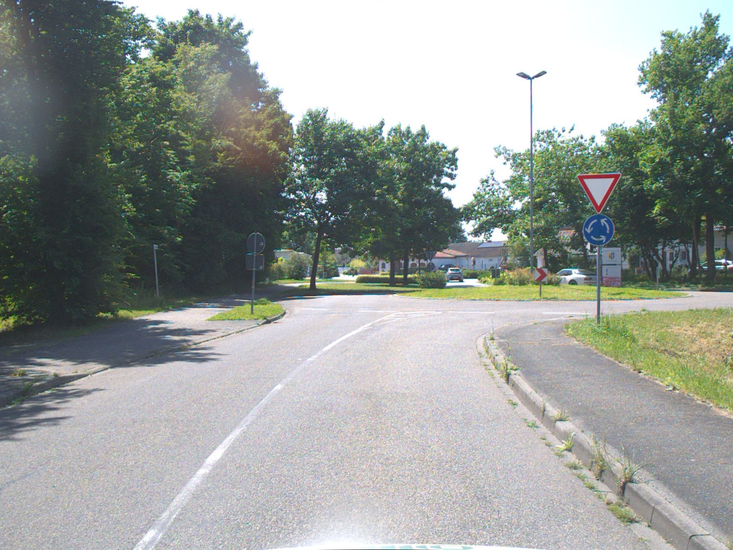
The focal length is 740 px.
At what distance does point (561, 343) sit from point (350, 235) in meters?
31.0

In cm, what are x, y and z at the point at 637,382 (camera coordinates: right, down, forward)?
(332, 126, 903)

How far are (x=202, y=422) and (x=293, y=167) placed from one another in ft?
135

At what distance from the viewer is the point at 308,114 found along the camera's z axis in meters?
43.5

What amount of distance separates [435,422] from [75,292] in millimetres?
14802

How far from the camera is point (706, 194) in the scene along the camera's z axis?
44.5 metres

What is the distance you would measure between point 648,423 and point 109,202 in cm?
1649

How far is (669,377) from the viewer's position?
9.20 meters

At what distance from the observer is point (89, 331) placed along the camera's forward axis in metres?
19.1

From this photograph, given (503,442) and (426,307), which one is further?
(426,307)

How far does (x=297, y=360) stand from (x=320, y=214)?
30253 millimetres

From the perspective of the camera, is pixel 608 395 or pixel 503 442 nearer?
pixel 503 442

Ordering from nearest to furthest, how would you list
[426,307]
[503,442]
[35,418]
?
[503,442] < [35,418] < [426,307]

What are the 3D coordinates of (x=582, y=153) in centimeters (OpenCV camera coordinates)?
(1586, -852, 5420)

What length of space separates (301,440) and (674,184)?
4198 cm

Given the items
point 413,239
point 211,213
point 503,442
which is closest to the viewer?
point 503,442

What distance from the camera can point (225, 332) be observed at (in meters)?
18.4

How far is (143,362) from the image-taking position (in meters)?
13.0

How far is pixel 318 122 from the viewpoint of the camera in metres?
44.2

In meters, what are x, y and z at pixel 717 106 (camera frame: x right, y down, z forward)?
(21.08, -9.67, 44.14)

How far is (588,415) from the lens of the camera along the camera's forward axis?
7303 mm

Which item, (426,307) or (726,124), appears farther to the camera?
(726,124)

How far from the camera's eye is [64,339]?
18.1 meters
